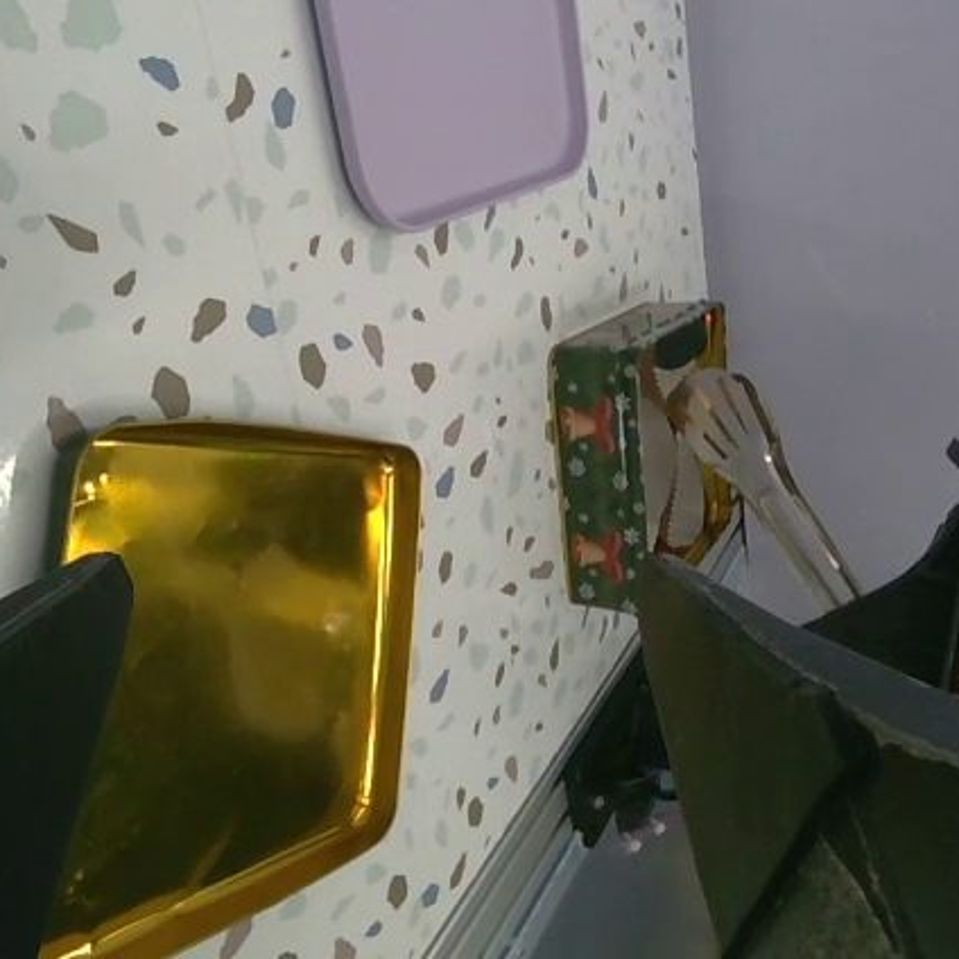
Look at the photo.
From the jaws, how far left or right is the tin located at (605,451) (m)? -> 0.112 m right.
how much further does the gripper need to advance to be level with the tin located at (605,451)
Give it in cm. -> 24.9 cm.
